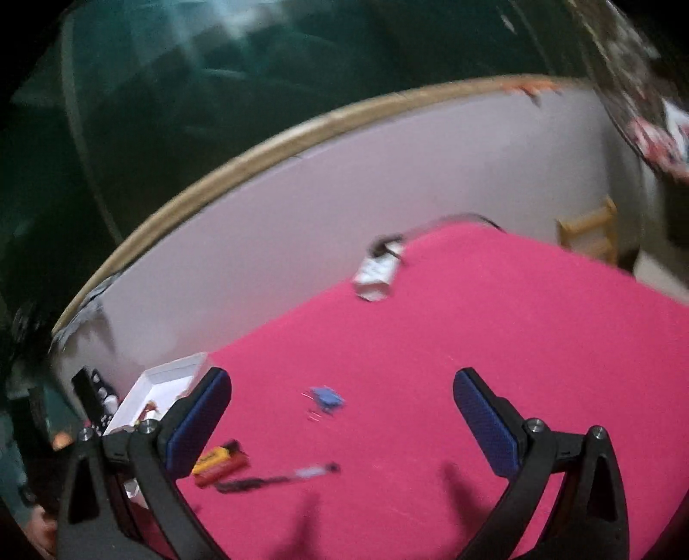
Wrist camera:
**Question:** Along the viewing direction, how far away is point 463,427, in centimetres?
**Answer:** 17.2 centimetres.

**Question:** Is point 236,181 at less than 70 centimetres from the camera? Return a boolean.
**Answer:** True

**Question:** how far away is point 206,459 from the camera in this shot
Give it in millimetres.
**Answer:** 234 millimetres.

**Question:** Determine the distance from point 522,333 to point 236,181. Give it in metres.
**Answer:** 0.507 metres.

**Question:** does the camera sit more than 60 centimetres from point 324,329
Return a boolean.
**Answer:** False

